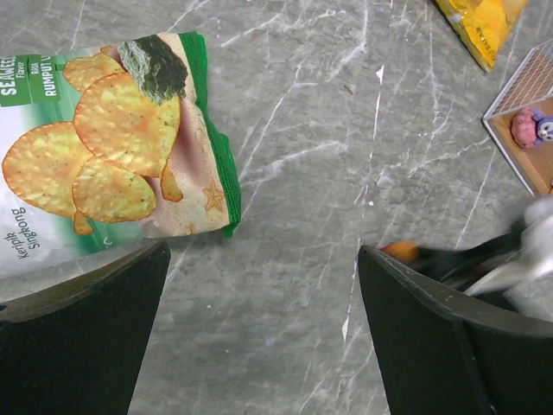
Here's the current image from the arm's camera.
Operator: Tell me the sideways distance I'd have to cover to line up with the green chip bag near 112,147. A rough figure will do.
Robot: 9cm to the left
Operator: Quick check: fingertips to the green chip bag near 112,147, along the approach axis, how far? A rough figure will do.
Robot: 8cm
